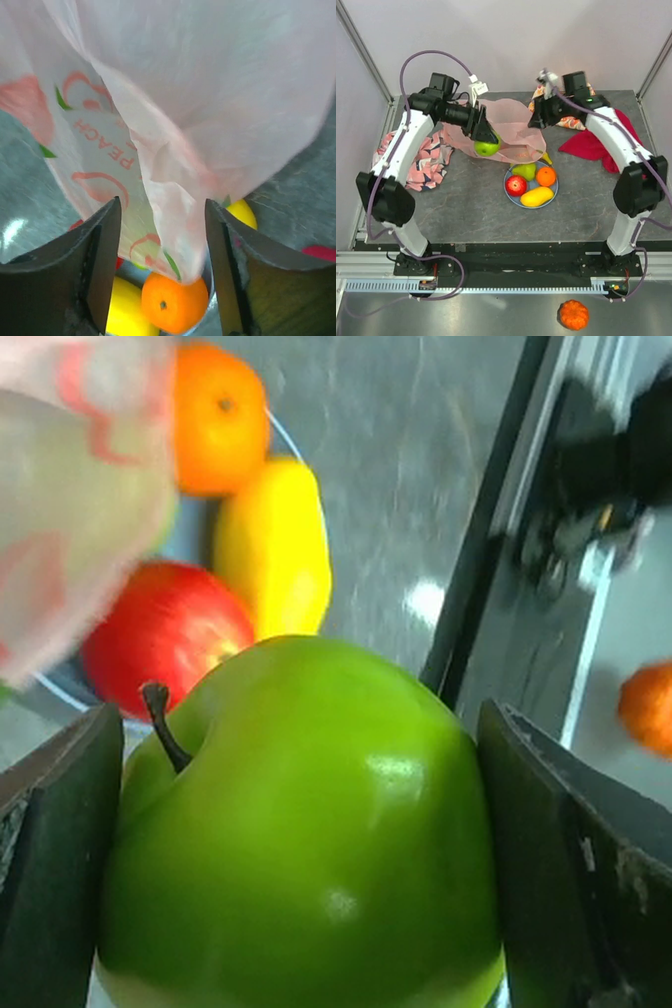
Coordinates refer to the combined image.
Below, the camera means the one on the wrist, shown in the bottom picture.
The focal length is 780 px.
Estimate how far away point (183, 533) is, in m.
0.427
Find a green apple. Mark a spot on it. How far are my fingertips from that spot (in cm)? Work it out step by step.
Where the fingertips would meet: pixel (303, 723), depth: about 14.9 cm
Green apple: pixel (302, 882), depth: about 11.0 cm
Forward = object depth - fingertip depth = 11.0 - 14.9 = -3.9 cm
Right of the fingertips: about 0.0 cm
Down from the fingertips: about 1.8 cm
Straight-line distance = sqrt(forward^2 + right^2 + down^2) = sqrt((-3.9)^2 + 0.0^2 + 1.8^2) = 4.3 cm
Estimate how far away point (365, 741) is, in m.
0.122
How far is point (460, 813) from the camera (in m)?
0.125
